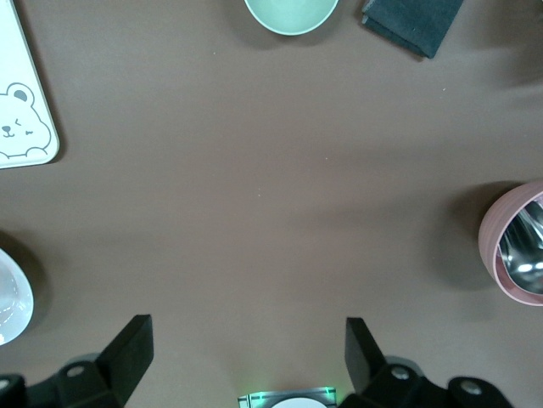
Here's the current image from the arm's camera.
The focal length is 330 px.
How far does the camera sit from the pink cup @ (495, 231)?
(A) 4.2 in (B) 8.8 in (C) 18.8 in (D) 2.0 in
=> (C)
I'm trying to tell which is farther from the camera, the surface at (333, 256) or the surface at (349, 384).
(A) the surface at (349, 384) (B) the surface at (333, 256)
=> (A)
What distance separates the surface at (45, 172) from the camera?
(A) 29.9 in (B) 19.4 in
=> (B)
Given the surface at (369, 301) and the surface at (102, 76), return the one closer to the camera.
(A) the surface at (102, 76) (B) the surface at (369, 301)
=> (A)
